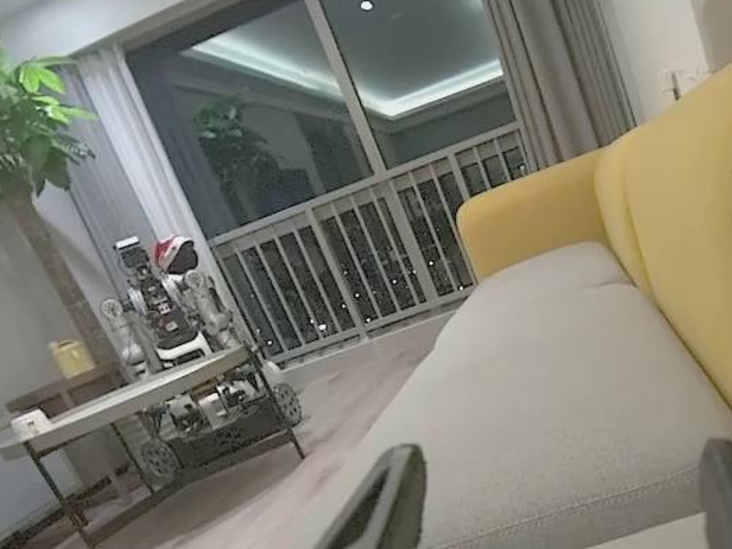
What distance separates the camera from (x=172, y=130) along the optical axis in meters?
3.930

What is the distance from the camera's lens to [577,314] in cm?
121.0

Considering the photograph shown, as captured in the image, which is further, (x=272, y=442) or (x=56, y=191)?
(x=56, y=191)

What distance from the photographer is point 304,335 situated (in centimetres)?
382.6

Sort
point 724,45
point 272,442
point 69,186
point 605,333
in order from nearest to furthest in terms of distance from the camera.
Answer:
point 605,333, point 724,45, point 272,442, point 69,186

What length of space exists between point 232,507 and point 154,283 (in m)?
0.993

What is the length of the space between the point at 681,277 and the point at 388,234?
9.305 ft

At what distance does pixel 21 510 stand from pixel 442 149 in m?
2.278

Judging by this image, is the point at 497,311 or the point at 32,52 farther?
the point at 32,52

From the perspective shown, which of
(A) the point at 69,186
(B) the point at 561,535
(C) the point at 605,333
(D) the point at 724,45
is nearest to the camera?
(B) the point at 561,535

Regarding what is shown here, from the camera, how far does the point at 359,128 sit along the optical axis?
363.1 centimetres

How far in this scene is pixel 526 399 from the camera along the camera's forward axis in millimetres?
853

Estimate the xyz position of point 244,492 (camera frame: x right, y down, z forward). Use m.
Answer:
(-0.383, 0.712, 2.355)

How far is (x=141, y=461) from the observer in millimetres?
2753

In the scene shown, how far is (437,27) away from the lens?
351.9 centimetres

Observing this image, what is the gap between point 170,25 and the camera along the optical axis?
380.3 cm

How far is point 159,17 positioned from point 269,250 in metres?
1.184

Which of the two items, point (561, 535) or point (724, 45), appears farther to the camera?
point (724, 45)

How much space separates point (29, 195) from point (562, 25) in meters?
2.381

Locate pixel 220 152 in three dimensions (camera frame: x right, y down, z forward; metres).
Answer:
(-0.694, -0.611, 3.877)

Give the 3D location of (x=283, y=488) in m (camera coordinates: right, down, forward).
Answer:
(-0.244, 0.658, 2.196)

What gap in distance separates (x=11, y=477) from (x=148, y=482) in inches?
16.51

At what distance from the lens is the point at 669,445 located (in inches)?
22.99
